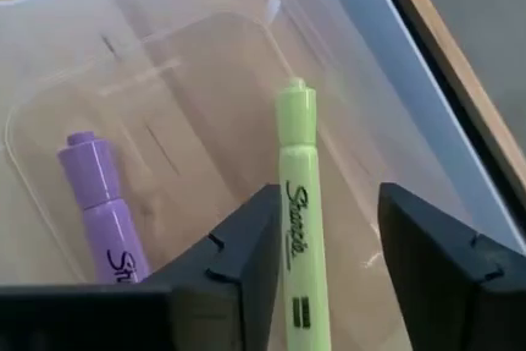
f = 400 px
Is the strip of image to the left of the purple marker at <84, 157> wider than the strip to its right?

no

Would you be wrong to say the purple marker at <84, 157> is in neither the centre nor the right of the picture?

no

